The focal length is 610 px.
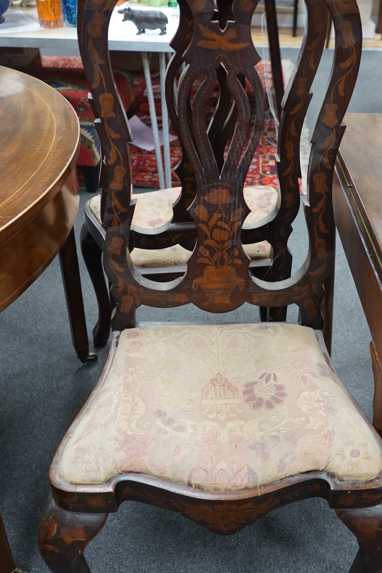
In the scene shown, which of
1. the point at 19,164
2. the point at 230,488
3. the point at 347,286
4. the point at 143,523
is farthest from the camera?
the point at 347,286

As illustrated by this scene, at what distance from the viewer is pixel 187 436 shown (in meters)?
0.97

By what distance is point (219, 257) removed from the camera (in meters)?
1.12

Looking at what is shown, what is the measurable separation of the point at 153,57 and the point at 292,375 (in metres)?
1.99

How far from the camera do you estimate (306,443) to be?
0.94m

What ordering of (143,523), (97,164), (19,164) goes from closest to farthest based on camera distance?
(19,164) < (143,523) < (97,164)

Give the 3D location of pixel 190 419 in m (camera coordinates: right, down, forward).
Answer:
(0.00, 0.22, 1.00)

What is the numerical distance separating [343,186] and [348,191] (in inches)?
1.7

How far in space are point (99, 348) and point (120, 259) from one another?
0.82 metres

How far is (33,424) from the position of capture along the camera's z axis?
5.39 feet

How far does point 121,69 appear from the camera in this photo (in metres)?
2.83

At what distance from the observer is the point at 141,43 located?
2.15 metres

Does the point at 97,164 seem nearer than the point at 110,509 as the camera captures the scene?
No

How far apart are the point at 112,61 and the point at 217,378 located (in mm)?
2205

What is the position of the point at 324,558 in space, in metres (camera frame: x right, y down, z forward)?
(0.29, 0.59, 1.28)

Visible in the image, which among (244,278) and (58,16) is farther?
(58,16)

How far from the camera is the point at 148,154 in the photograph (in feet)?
9.77

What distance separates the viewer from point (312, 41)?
0.96 metres

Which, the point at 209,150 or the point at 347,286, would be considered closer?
the point at 209,150

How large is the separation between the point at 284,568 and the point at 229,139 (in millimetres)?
1080

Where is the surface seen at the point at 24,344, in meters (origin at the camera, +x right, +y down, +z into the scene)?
(-0.53, 0.18, 1.94)

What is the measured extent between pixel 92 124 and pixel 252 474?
2053mm

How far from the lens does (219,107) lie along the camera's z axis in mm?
1348
